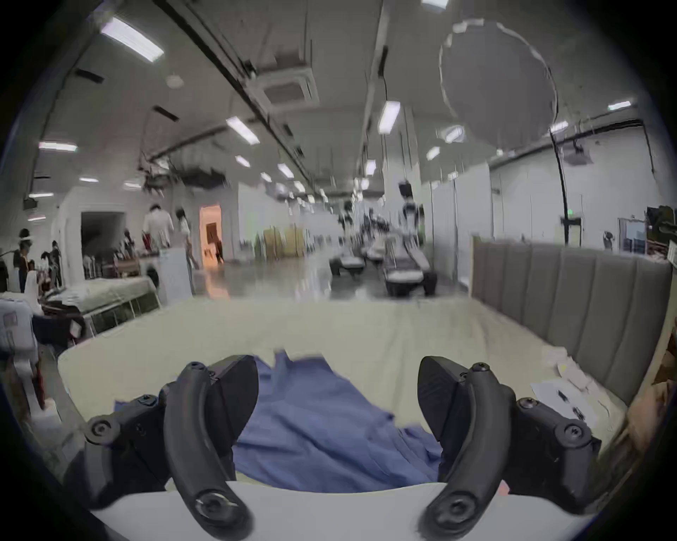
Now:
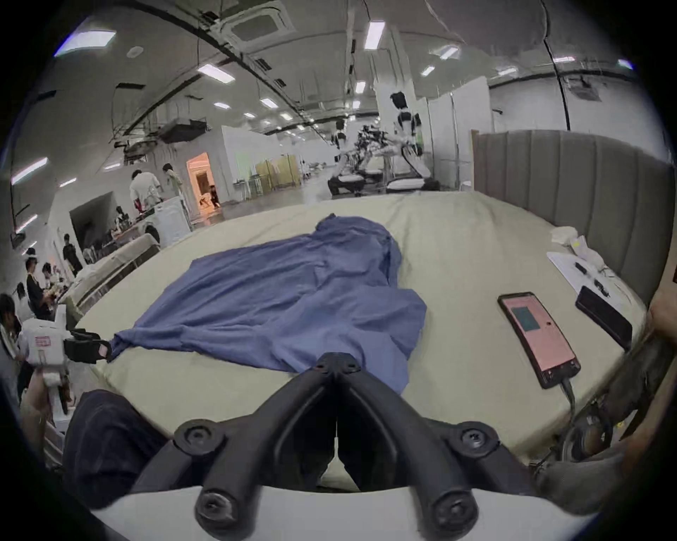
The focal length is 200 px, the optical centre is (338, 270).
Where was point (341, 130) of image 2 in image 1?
[348, 212]
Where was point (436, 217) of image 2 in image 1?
[431, 343]
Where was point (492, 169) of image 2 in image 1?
[490, 279]
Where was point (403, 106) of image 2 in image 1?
[409, 195]
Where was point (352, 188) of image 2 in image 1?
[352, 271]
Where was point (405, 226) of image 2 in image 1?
[401, 354]
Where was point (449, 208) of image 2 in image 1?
[444, 328]
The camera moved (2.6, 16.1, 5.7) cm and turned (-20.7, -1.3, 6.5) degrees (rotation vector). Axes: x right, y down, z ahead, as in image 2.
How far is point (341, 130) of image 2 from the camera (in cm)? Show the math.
Match in image 1: (348, 212)
Lens distortion: too large to triangulate
Estimated depth ≈ 322.4 cm
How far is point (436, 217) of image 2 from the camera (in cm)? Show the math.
Match in image 1: (431, 343)
Lens distortion: too large to triangulate
Estimated depth ≈ 61.1 cm
